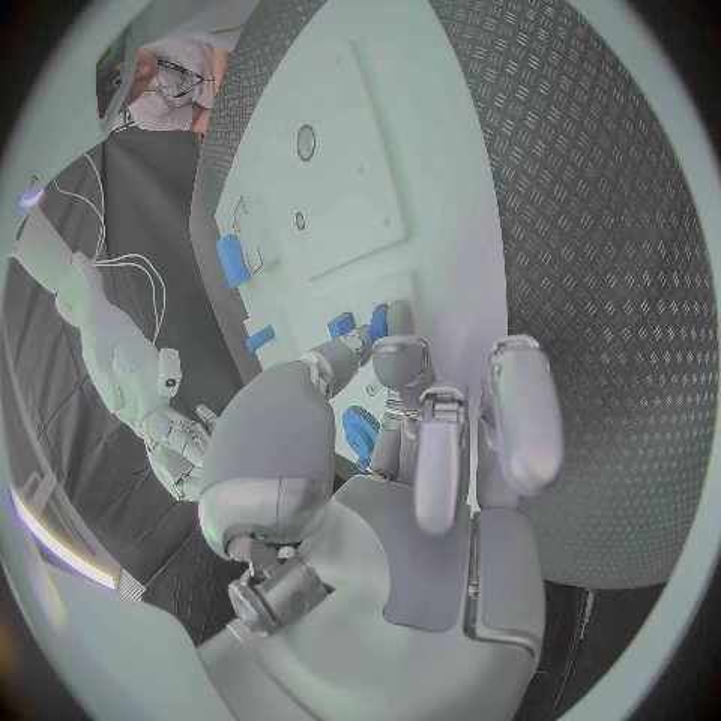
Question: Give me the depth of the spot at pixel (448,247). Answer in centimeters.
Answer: The depth is 10 cm.

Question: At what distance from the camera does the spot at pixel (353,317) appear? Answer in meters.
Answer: Maybe 0.16 m.

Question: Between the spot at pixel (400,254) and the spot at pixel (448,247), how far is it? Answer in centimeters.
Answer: Roughly 3 cm.

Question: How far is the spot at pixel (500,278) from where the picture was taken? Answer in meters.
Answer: About 0.09 m.

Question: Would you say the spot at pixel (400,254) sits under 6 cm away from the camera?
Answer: No.

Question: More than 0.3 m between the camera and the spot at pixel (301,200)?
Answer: No.

